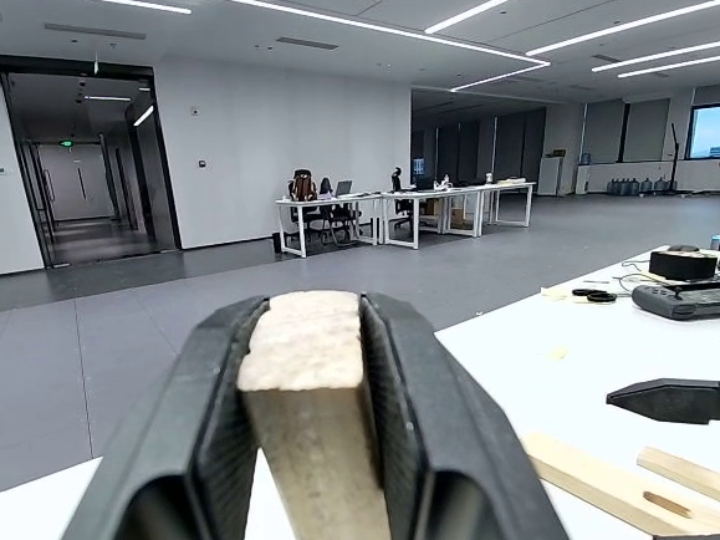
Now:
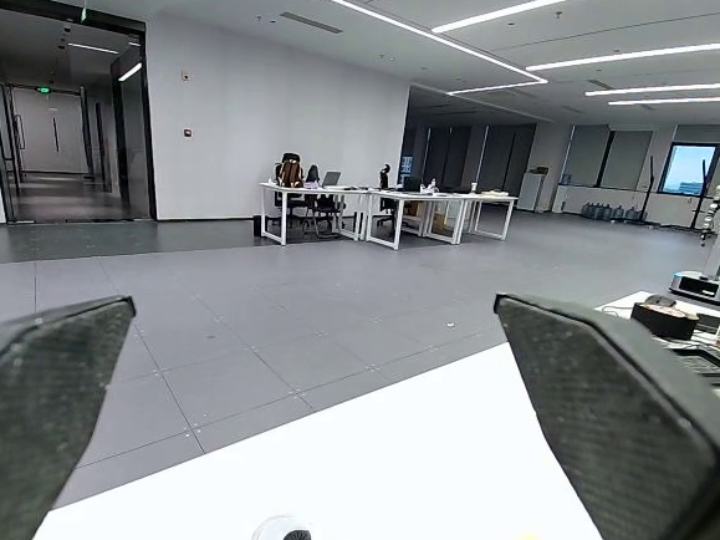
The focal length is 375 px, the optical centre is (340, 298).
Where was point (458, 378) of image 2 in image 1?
[478, 334]
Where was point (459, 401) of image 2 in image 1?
[480, 352]
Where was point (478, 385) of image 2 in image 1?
[499, 338]
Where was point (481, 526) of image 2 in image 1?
hidden
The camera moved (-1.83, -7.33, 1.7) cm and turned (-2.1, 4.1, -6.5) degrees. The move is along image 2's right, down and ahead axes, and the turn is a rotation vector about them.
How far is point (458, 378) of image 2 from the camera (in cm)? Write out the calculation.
In image 1: (478, 334)
Lens distortion: small
Corrected for the turn = (478, 334) rotated by (2.1, -4.1, 6.5) degrees = (444, 333)
Shift in y = 333 - 378 = -45 px
Pixels from centre = 333 - 298 = 35 px
Depth = (focal length * move down - pixels from centre * move ahead) / shift = (375 * (-7.33) - 35 * 1.7) / (-45) = (-2748.75 - 59.5) / (-45) = -2808.25 / (-45) = 62.4 cm
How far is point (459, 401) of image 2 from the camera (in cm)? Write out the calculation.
In image 1: (480, 352)
Lens distortion: small
Corrected for the turn = (480, 352) rotated by (2.1, -4.1, 6.5) degrees = (444, 351)
Shift in y = 351 - 401 = -50 px
Pixels from centre = 351 - 298 = 53 px
Depth = (focal length * move down - pixels from centre * move ahead) / shift = (375 * (-7.33) - 53 * 1.7) / (-50) = (-2748.75 - 90.1) / (-50) = -2838.85 / (-50) = 56.8 cm
